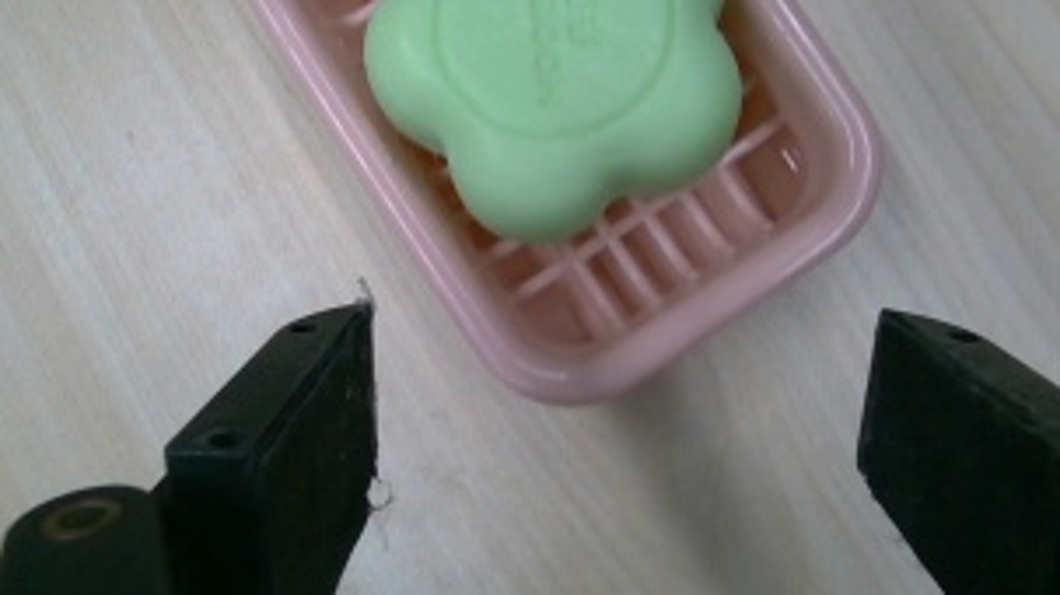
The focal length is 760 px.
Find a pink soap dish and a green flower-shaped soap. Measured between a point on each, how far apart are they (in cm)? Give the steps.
Pink soap dish: pixel (578, 313), depth ≈ 15.6 cm
Green flower-shaped soap: pixel (554, 64), depth ≈ 12.2 cm
Gap across the image ≈ 4.1 cm
Depth gap = 15.6 - 12.2 = 3.4 cm
Distance = √(gap across the image² + depth gap²) = √(4.1² + 3.4²) = 5.3 cm
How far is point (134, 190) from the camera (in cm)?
17.9
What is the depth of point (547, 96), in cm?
12.2
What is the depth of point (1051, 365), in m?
0.165
